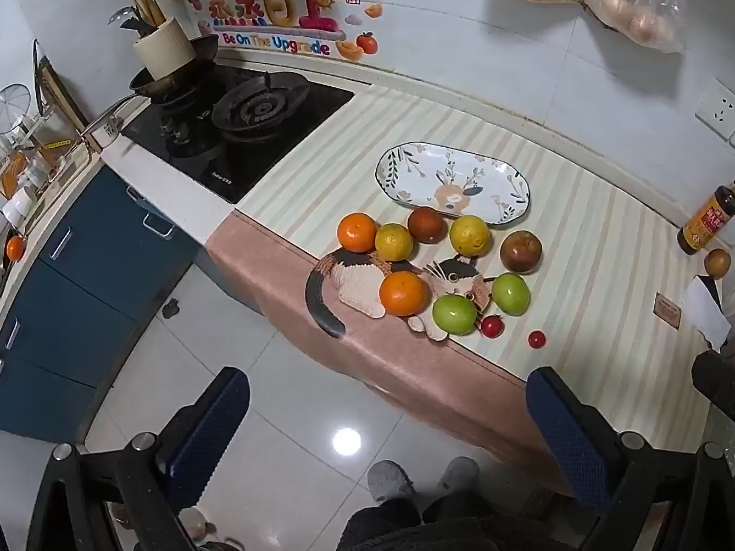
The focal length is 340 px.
From one position equally far from both, which of the oval patterned plate at [452, 181] or the brown apple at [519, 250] would still fit entirely in the frame at a tighter zoom?
The brown apple
Suppose something hits the yellow fruit at [394, 243] on the side next to the brown apple. Does the yellow fruit at [394, 243] move right or left in the image?
Left
From one position equally far from both, which of the yellow fruit at [394, 243] or the oval patterned plate at [452, 181] would only fit entirely in the frame at a wider zoom?
The oval patterned plate
If a strip of tape covers one side edge of the picture far enough to hide the brown apple but not the yellow fruit at [394, 243], which edge is it on: left or right?
Right
